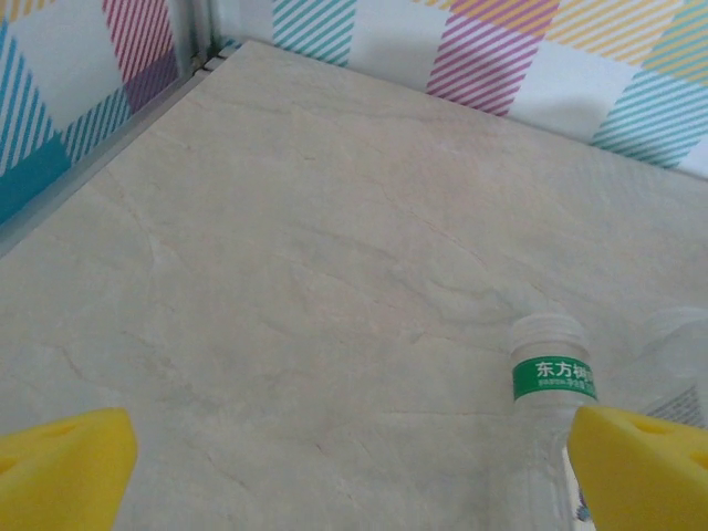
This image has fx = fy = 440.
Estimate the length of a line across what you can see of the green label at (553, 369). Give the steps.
Real span ≈ 1.8 cm
Edges: (553, 355), (554, 389)
Apparent span = √((554 − 553)² + (389 − 355)²) = 34 px
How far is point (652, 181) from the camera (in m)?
0.41
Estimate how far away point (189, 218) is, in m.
0.30
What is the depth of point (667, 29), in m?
0.35
